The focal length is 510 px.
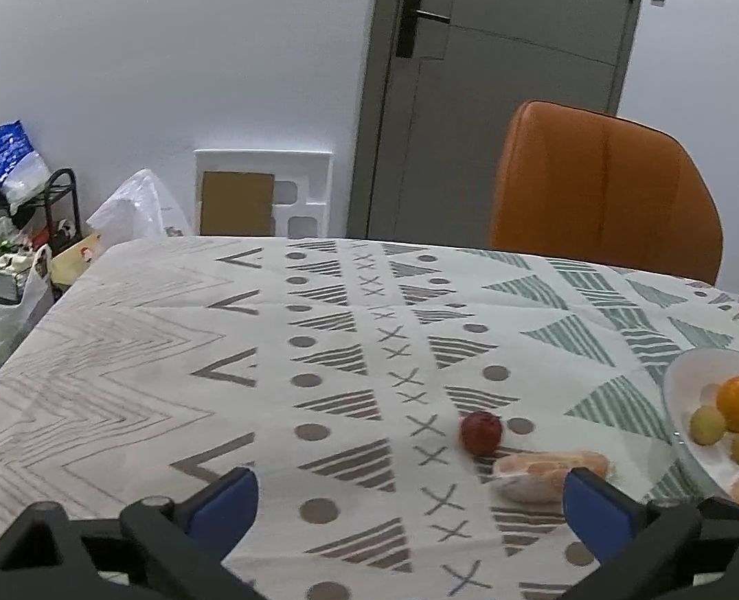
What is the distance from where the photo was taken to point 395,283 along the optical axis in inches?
17.26

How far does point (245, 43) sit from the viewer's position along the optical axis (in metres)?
1.441

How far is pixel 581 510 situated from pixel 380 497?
14.0 centimetres

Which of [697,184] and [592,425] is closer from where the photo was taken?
[592,425]

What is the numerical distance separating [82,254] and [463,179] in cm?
132.6

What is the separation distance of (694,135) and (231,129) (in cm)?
141.3

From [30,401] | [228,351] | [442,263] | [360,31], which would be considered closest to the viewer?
[30,401]

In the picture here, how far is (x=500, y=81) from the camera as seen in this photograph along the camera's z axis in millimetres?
1542

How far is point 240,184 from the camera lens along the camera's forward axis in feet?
5.258

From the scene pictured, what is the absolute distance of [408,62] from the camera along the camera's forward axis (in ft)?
4.933

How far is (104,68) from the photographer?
1.415 meters

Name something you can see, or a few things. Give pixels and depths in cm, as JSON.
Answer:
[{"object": "plastic-wrapped peeled orange", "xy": [548, 476], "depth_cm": 23.3}, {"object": "orange chair", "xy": [604, 189], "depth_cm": 78.5}, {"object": "white plate", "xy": [685, 375], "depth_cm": 30.5}, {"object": "shoe rack", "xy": [0, 217], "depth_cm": 147.3}, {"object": "small red fruit", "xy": [481, 430], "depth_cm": 26.3}]

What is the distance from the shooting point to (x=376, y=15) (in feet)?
4.668

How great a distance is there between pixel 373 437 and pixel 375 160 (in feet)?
4.885

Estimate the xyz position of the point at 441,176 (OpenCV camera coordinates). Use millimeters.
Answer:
(237, -422, 1688)

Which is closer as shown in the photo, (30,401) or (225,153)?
(30,401)

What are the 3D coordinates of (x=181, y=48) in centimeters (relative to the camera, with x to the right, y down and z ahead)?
(-61.2, -81.6, 142.5)

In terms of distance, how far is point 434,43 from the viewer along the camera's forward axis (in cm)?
147.6
